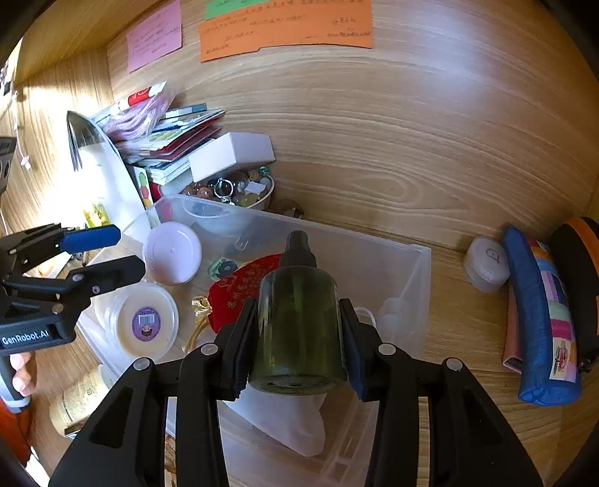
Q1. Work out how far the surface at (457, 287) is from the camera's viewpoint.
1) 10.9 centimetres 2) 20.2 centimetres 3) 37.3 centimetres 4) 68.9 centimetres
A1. 2

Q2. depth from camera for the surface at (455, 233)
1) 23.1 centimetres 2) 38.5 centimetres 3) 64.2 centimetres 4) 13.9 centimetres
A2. 1

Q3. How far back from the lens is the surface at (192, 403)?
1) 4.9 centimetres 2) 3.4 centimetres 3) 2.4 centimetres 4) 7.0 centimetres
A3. 1

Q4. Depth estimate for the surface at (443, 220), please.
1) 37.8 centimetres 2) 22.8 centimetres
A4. 2

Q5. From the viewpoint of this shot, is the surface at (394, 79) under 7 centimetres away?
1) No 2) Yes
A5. 1

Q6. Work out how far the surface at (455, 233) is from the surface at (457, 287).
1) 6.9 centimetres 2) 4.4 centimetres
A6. 1

